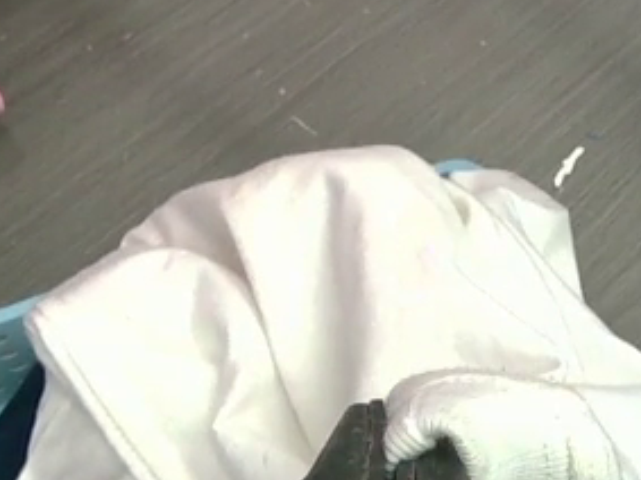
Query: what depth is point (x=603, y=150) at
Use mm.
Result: It's 508 millimeters away.
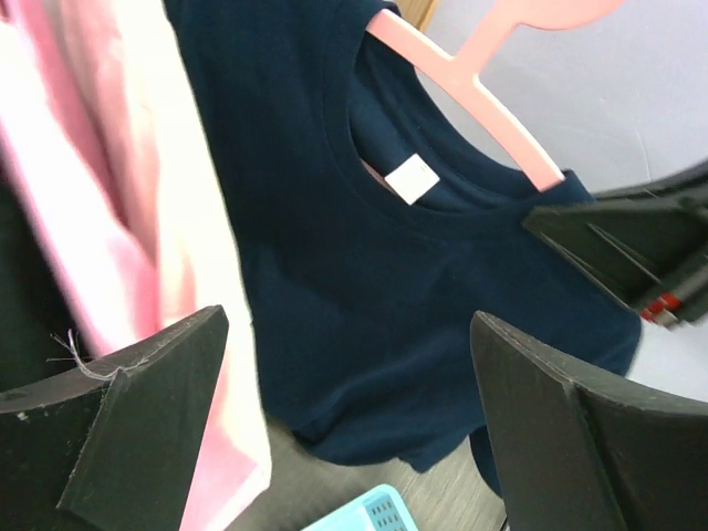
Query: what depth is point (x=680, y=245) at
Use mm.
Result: It's 229 millimeters away.
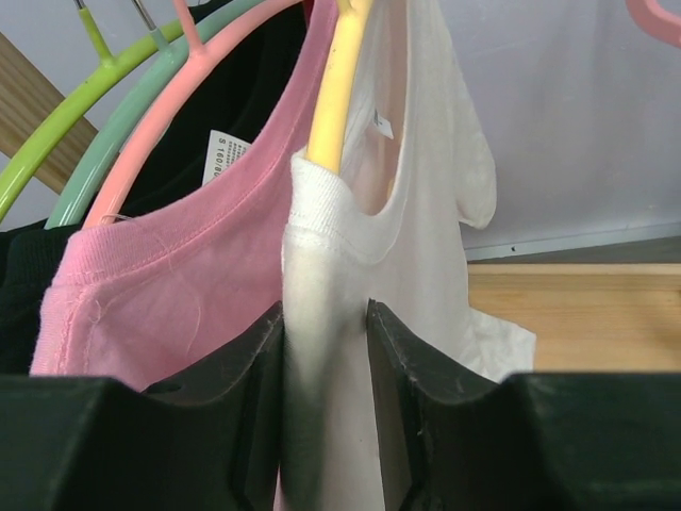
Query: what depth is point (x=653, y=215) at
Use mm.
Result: It's 597 millimeters away.
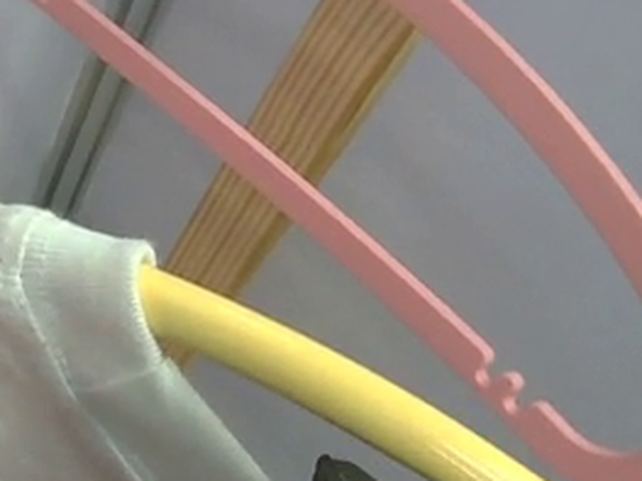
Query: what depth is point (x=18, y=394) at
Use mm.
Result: It's 146 millimeters away.
